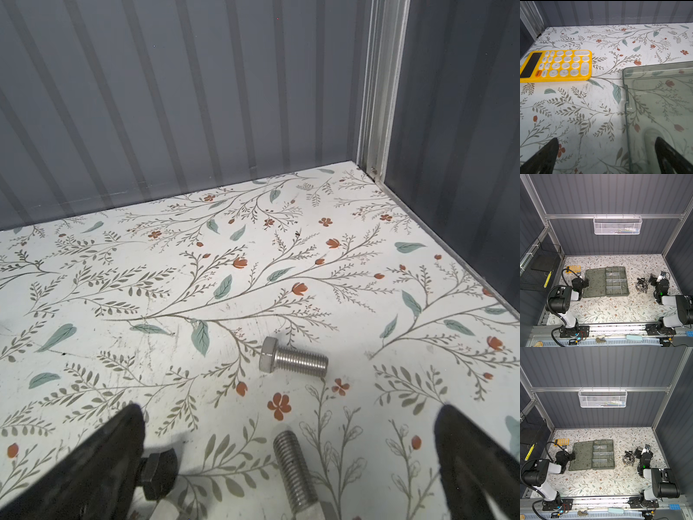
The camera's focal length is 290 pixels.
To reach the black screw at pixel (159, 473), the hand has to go left.
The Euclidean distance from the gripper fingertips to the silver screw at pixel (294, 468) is 9.8 centimetres.
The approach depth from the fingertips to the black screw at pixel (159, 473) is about 3.5 centimetres.
